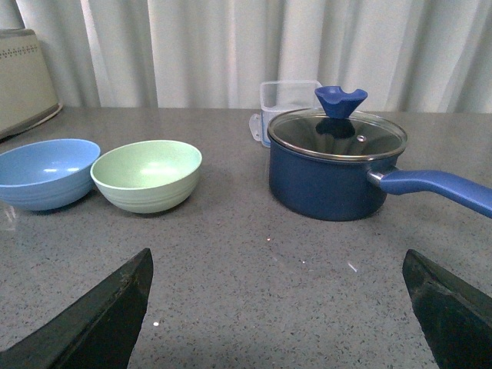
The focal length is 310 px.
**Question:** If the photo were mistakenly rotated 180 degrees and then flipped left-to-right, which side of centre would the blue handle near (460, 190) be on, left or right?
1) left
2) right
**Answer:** 2) right

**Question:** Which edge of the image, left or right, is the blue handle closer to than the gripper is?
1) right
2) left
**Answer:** 1) right

